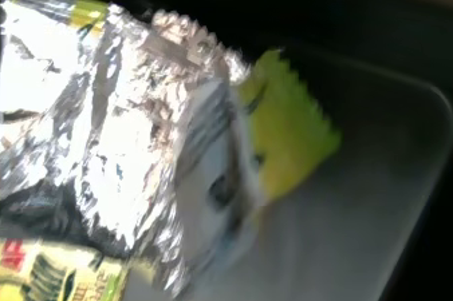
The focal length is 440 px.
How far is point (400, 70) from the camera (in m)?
0.112
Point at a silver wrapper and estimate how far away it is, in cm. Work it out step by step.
Location: (99, 83)
Opposite edges: (71, 242), (131, 16)
Span in pixels = √((131 − 71)² + (242 − 16)²) = 234 px
Physical span ≈ 5.5 cm
Depth = focal length × physical span / span in pixels = 440 × 5.5 / 234 = 10.3 cm
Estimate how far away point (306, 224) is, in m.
0.127
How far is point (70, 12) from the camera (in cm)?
10.2
